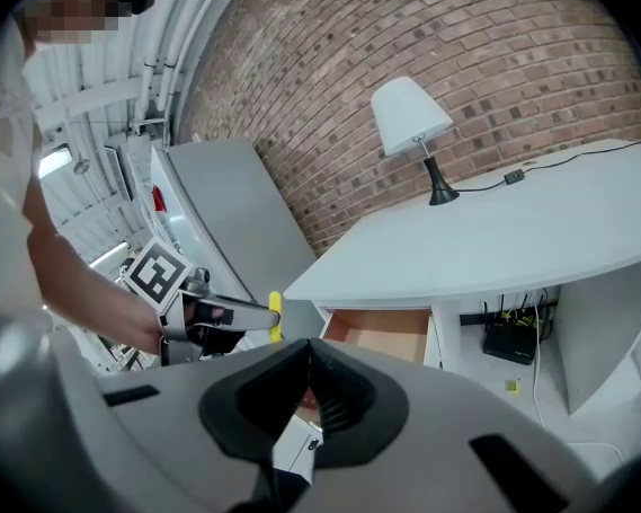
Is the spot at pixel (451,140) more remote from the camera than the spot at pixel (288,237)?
no
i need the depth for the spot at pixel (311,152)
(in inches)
32.2 in
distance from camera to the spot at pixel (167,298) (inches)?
5.3 in
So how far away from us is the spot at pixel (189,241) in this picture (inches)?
27.7 in
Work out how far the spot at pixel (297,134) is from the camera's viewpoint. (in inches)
31.3 in
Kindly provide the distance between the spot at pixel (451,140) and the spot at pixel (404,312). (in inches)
25.8 in
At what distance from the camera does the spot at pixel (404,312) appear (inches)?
13.4 in
